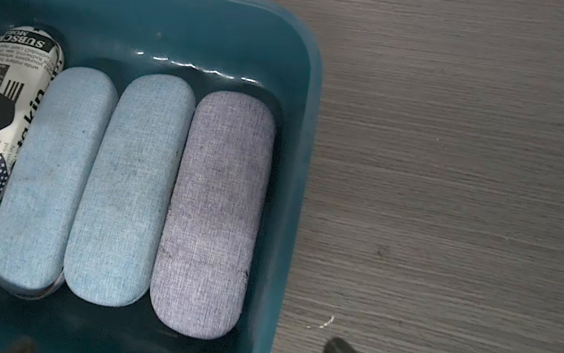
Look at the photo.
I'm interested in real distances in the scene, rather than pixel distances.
Between the spot at pixel <135, 3> and the spot at pixel <440, 207>, the distance is 10.4 in.
Measured from the camera, the farther of the spot at pixel <395, 113> and the spot at pixel <122, 330> is the spot at pixel <395, 113>.
The spot at pixel <265, 52> and the spot at pixel <470, 352> sit about 8.9 in from each other.
In this image, the depth of the spot at pixel <470, 352> is roughly 11.0 in.
